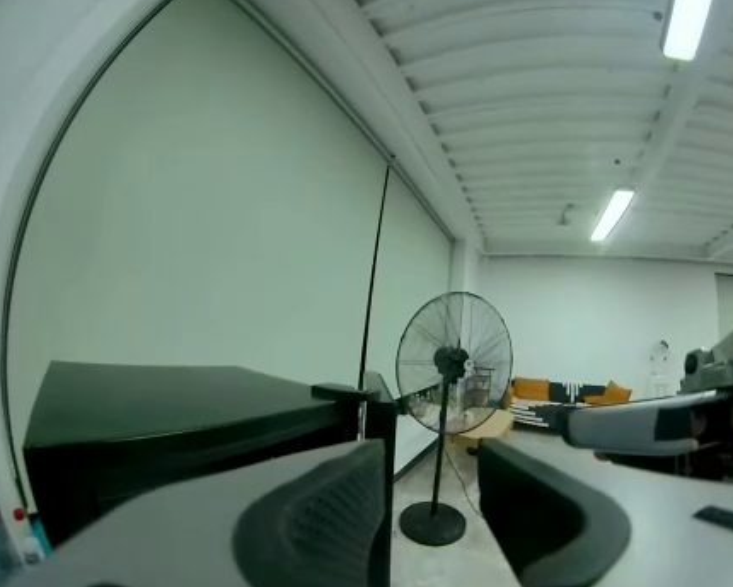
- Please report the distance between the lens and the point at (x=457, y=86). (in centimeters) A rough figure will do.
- The depth is 147cm.
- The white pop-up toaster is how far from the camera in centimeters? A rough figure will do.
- I don't see any white pop-up toaster in this image.
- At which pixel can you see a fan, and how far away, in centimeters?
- (x=454, y=369), 125cm
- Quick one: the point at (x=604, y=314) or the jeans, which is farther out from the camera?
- I can't find the jeans in this picture.
